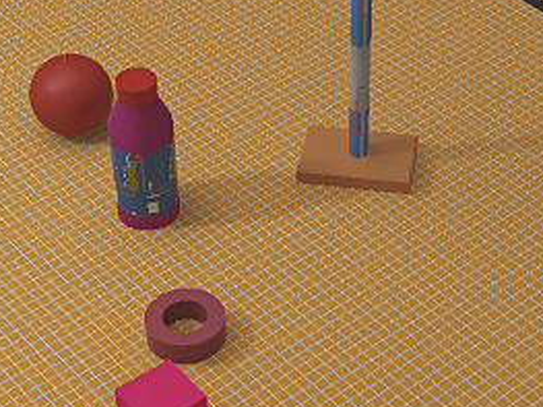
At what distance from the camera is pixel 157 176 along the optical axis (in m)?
1.15

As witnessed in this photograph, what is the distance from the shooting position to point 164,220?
1.18 meters

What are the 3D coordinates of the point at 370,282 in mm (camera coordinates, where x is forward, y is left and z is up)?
(1132, -73, -58)

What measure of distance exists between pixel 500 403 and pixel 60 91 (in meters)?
0.44

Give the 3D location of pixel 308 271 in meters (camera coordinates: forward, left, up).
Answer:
(1.142, -0.028, -0.051)

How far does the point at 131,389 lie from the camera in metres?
1.00

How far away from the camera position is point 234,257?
115.6 cm

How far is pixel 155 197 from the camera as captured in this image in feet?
3.81

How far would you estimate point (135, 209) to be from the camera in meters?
1.17

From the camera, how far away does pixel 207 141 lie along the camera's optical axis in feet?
4.14

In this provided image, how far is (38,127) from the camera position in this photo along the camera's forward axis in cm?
128.1
